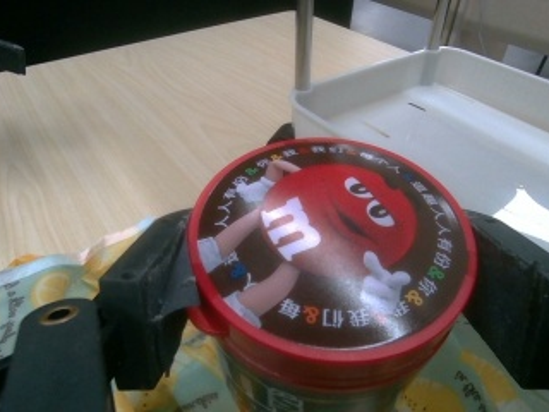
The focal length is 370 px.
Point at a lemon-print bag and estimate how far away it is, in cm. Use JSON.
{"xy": [462, 381], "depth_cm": 16.3}
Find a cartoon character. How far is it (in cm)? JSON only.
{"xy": [333, 218], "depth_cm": 8.3}
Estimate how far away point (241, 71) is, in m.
0.51
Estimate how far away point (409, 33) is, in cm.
251.0
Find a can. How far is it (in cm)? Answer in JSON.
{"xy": [333, 253], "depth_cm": 7.7}
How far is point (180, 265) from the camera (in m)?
0.08
